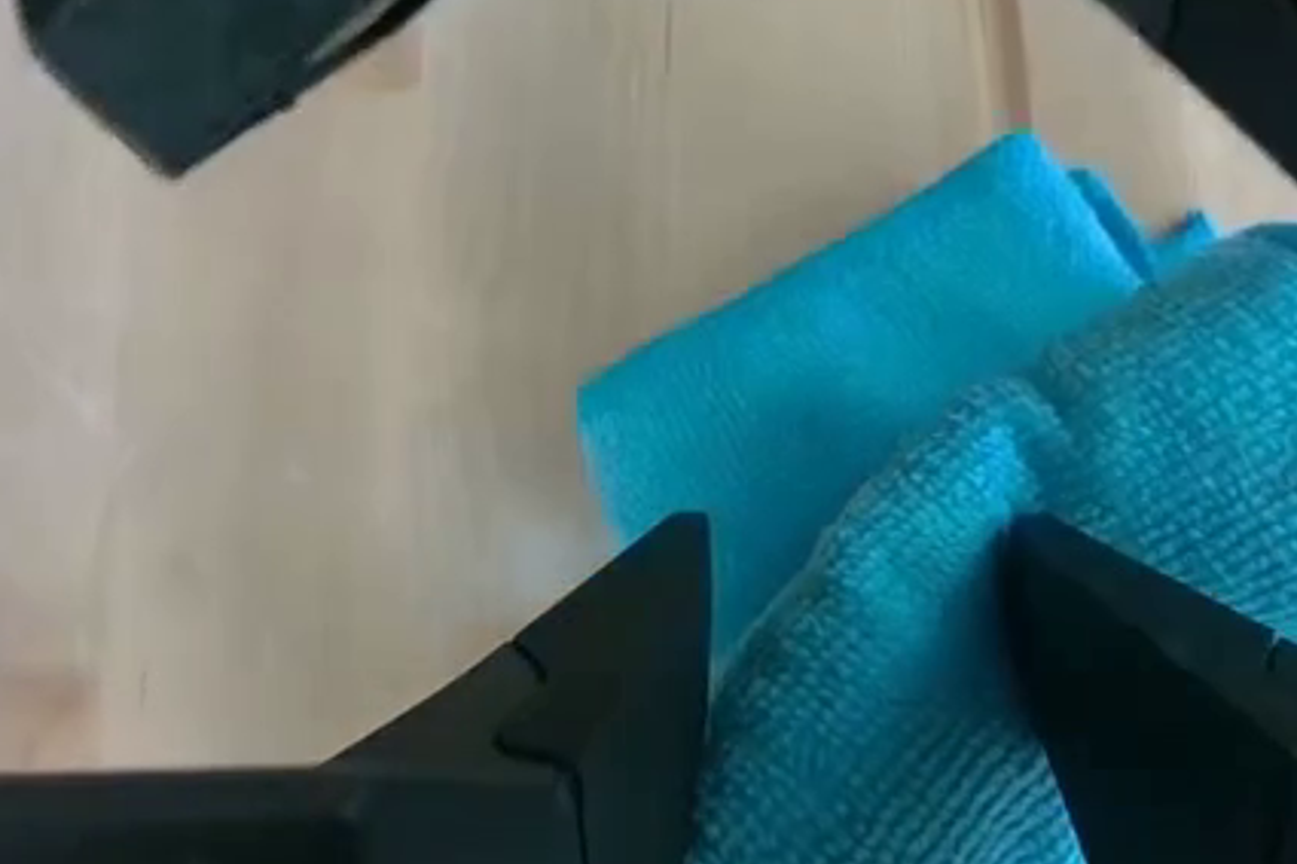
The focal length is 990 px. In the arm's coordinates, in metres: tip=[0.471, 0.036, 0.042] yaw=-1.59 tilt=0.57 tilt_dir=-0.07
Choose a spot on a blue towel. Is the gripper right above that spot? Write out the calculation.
Blue towel: pixel (1255, 425)
Spot straight below the gripper: (887, 558)
Error right in the image ≈ 0.038 m
Error up in the image ≈ 0.014 m
Image right, in the arm's axes = (cos(yaw), sin(yaw)) = (cos(-1.59), sin(-1.59)) = (-0.019, -1.000)
Image up, in the arm's axes = (-sin(yaw), cos(yaw)) = (1.000, -0.019)
Move = error right · image right + error up · image up = 0.038 · (-0.019, -1.000) + 0.014 · (1.000, -0.019) = (0.013, -0.038) m
New position = tip + move = (0.471, 0.036) + (0.013, -0.038) = (0.484, -0.002) m
Length of the move = √(0.013² + (-0.038)²) = 0.040 m
Lined up (within 0.02 m)? 0.040 ≥ 0.02, so no
